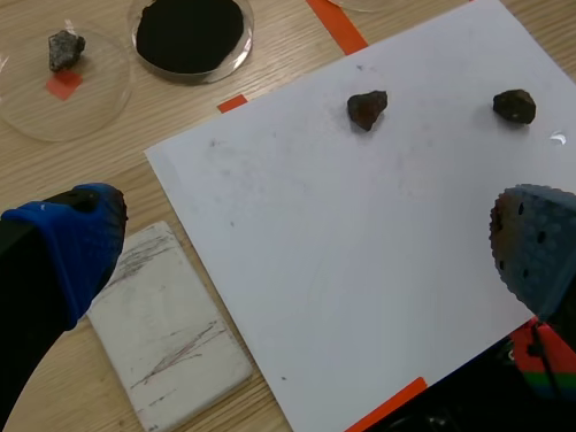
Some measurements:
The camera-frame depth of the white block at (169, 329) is 24.5 cm.
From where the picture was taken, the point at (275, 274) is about 27.2 cm away.
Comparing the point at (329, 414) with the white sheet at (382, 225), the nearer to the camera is the point at (329, 414).
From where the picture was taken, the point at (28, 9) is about 32.0 cm away.
